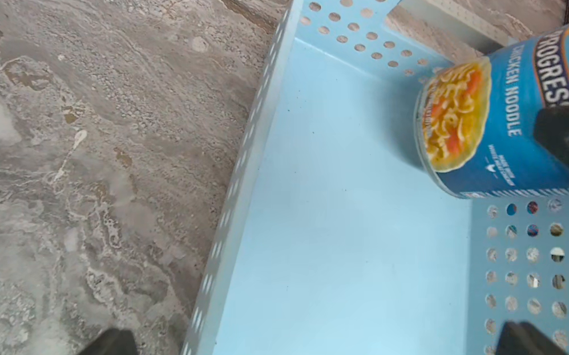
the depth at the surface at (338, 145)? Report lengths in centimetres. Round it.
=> 26 cm
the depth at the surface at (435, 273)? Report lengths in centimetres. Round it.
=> 27 cm
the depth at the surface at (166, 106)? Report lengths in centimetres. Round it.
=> 23 cm
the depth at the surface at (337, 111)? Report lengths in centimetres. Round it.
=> 27 cm
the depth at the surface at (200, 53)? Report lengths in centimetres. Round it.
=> 24 cm
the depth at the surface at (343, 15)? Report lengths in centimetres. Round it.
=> 23 cm
